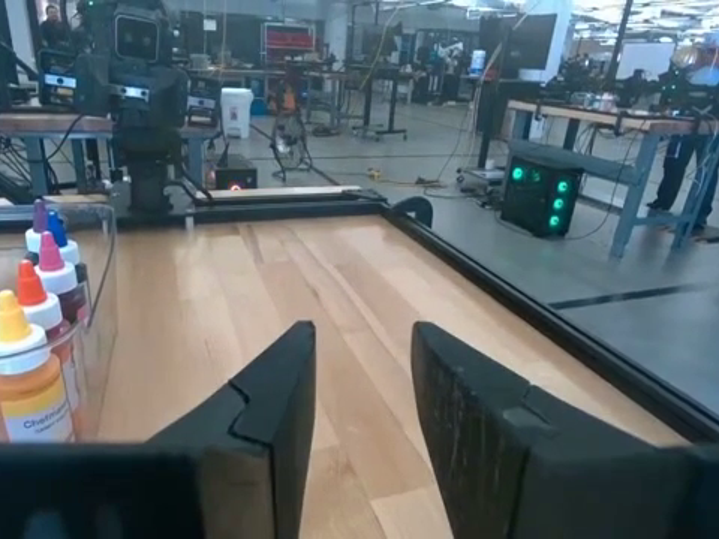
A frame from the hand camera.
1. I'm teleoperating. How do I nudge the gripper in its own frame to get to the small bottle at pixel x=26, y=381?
16.0 centimeters to the left, 8.2 centimeters down and 11.0 centimeters forward
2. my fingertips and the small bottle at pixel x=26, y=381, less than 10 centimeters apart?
no
